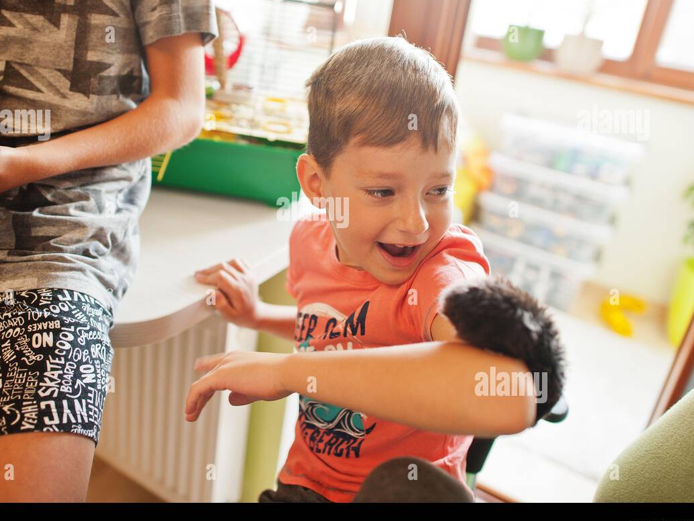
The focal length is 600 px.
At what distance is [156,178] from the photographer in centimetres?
128

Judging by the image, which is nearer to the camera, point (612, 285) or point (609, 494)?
point (609, 494)

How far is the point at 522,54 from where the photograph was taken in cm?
267

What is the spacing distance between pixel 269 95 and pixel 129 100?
1.63ft

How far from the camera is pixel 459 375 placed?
537mm

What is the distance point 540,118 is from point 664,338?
107 centimetres

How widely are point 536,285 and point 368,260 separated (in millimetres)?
2037

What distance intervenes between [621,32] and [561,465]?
1.83m

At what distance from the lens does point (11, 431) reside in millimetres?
614

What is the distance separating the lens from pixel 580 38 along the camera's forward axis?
2.54 m

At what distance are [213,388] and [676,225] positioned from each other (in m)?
2.51

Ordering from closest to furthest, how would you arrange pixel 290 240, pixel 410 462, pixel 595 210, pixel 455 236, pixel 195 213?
1. pixel 410 462
2. pixel 455 236
3. pixel 290 240
4. pixel 195 213
5. pixel 595 210

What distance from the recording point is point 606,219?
8.30 feet

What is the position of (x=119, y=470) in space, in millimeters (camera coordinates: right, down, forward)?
(-591, 545, 1534)

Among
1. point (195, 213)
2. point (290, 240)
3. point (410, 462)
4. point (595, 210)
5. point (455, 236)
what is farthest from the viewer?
point (595, 210)

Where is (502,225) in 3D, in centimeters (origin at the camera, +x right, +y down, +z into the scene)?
(69, -16, 270)

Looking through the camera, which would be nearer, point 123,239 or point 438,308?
point 438,308

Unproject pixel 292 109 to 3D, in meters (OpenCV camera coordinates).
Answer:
(-0.12, -0.33, 1.28)

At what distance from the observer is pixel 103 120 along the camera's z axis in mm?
822

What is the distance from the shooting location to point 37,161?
718mm

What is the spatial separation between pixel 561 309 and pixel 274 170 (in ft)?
5.94

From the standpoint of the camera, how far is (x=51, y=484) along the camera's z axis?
0.60m

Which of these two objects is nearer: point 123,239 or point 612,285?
point 123,239
